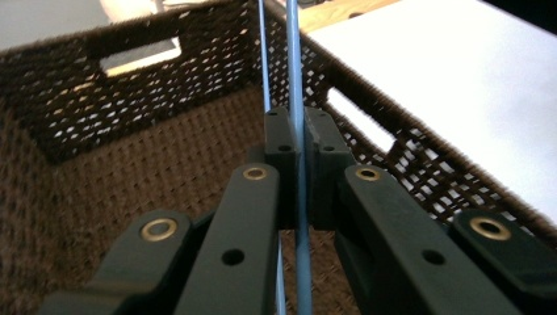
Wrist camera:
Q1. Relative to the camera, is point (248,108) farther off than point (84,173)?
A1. Yes.

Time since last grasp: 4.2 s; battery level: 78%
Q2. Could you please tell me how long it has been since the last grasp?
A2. It has been 4.2 s since the last grasp.

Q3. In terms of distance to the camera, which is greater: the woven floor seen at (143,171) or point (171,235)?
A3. the woven floor seen at (143,171)

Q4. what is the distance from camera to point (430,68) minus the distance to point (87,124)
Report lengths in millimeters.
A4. Roughly 140 mm farther from the camera.

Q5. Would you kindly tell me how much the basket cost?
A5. Sorry, the photo can't show that.

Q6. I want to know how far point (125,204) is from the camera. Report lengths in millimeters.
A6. Somewhere near 275 mm.

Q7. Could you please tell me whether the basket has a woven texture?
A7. Yes, the basket has a woven texture.

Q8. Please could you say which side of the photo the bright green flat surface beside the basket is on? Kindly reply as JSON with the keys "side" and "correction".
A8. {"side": "right", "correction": "The flat surface is white, not bright green."}

